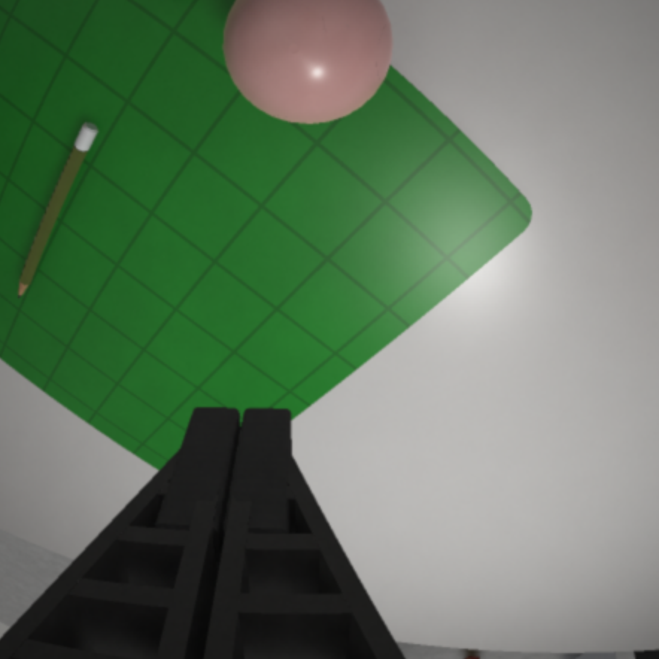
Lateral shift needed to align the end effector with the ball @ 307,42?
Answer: Right by 1.3 cm
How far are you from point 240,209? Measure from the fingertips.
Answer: 19.4 cm
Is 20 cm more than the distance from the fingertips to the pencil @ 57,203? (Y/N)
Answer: N
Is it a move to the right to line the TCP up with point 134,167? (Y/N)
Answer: N
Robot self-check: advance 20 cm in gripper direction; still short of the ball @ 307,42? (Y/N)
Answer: N
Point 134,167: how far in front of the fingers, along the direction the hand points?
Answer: 19.6 cm
